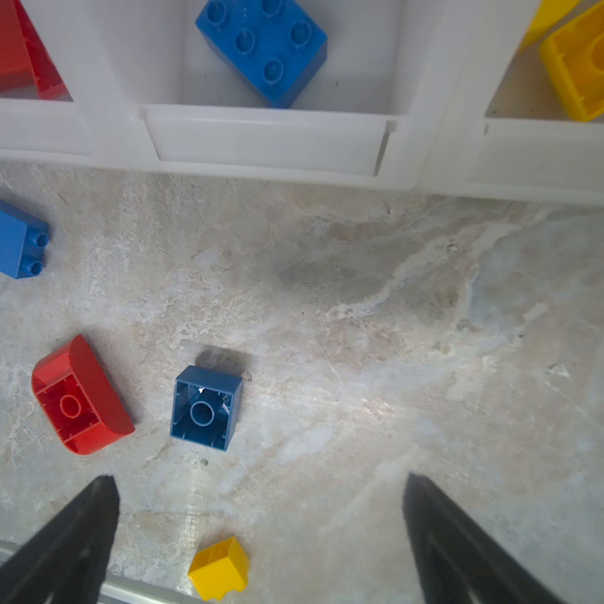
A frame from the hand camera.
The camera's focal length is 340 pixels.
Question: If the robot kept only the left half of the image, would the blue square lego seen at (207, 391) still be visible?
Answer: yes

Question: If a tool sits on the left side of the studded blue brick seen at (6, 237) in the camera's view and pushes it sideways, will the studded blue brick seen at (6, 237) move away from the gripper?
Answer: no

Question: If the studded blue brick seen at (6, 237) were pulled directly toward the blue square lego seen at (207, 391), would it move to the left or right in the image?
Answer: right

